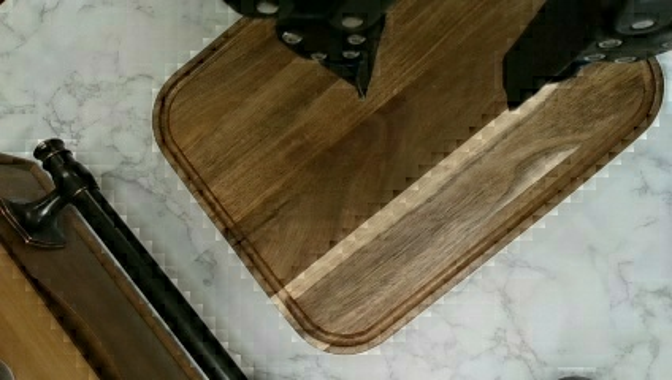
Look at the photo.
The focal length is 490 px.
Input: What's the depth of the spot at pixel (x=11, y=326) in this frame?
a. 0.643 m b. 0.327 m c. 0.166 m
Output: b
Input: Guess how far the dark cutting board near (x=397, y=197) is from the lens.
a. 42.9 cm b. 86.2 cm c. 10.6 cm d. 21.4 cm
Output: a
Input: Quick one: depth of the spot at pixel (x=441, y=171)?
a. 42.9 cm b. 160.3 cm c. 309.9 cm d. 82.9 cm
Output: a
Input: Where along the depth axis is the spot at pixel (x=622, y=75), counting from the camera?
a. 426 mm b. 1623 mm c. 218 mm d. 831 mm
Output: a
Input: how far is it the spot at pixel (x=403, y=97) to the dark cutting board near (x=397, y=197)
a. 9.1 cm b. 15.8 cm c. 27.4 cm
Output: a
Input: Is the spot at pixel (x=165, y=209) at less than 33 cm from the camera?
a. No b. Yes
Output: a
